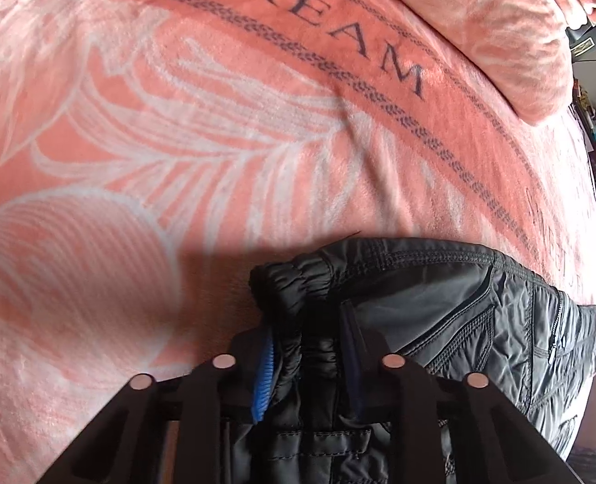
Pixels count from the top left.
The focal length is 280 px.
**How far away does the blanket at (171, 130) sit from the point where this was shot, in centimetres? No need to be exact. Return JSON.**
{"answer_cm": 11}

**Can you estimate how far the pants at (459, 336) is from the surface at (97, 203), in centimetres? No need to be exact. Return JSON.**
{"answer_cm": 21}

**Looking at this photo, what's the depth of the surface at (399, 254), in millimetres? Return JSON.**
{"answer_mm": 138}

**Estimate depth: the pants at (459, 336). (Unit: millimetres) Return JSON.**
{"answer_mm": 144}

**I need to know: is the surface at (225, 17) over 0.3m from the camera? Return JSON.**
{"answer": false}

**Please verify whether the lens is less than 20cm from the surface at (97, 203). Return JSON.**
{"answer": true}

